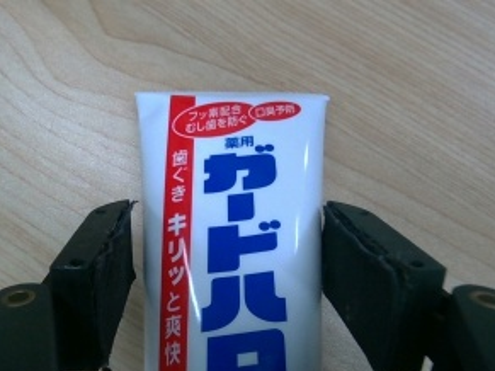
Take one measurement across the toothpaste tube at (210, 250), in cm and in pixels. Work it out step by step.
Actual size ≈ 4.2 cm
Edges: (145, 250), (318, 250)
Apparent size = 318 - 145 = 173 px
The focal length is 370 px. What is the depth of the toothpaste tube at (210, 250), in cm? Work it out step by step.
Depth = focal length * actual size / apparent size = 370 * 4.2 / 173 = 9.0 cm
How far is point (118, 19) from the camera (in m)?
0.135
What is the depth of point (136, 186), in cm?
12.2
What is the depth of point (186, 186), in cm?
8.9
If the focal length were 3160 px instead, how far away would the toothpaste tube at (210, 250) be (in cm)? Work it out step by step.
Depth = focal length * actual size / apparent size = 3160 * 4.2 / 173 = 76.7 cm
